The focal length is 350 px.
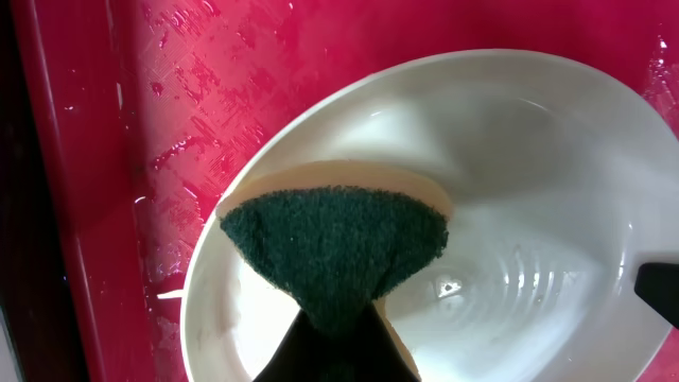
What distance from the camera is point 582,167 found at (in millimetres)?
124

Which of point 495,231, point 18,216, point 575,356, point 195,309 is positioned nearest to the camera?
point 18,216

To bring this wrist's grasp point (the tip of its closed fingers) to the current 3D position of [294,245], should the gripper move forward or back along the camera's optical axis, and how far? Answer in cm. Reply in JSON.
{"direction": "back", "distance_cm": 2.1}

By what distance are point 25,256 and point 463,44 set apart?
13.9 centimetres

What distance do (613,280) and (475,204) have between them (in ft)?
0.243

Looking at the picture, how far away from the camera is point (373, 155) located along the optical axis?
0.113m

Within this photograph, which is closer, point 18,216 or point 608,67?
point 18,216

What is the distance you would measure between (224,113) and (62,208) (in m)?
0.052

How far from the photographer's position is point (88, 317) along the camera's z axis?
0.107 m

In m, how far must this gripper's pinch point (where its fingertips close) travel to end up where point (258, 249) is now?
0.034

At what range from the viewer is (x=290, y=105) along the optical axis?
10.8 cm

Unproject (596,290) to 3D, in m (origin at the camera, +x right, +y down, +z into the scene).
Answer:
(0.108, 0.041, 0.143)

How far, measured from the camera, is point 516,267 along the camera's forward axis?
136mm

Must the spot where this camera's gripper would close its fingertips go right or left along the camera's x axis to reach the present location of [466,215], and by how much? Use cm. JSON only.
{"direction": "right", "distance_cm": 4.7}

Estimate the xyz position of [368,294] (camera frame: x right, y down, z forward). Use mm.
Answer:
(6, 23, 77)

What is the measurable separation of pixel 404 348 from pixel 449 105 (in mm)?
98

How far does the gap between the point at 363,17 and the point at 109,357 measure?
13.8 cm

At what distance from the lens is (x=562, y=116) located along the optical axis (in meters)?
0.115

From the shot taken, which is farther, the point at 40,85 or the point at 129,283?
the point at 129,283

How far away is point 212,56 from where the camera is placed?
0.101m

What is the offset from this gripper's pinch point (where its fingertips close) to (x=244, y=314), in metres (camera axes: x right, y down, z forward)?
(-0.033, 0.010, 0.026)

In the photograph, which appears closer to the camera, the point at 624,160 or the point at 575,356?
the point at 624,160

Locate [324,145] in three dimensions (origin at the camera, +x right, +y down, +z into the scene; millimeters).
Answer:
(-5, -14, 107)

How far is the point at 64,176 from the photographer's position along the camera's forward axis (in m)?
0.093

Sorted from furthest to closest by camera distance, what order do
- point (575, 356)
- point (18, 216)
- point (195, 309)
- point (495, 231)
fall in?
point (575, 356) > point (495, 231) > point (195, 309) > point (18, 216)

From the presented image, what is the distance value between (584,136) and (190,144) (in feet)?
0.435

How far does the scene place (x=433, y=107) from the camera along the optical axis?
0.109 metres
